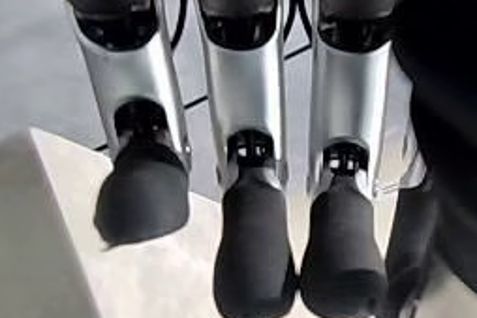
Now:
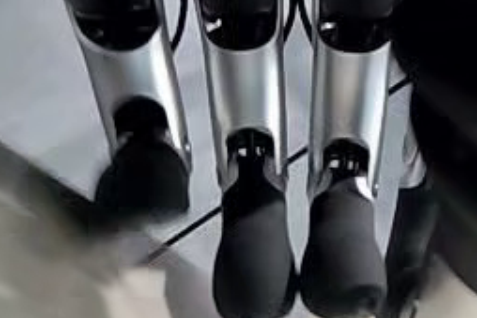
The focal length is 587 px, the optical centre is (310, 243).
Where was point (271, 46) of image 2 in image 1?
on the gripper
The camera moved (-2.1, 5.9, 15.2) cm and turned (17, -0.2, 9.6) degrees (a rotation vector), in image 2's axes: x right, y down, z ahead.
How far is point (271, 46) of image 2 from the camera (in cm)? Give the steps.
Same point in image 1: it moves with the camera, so can't triangulate
Depth ≈ 14.1 cm
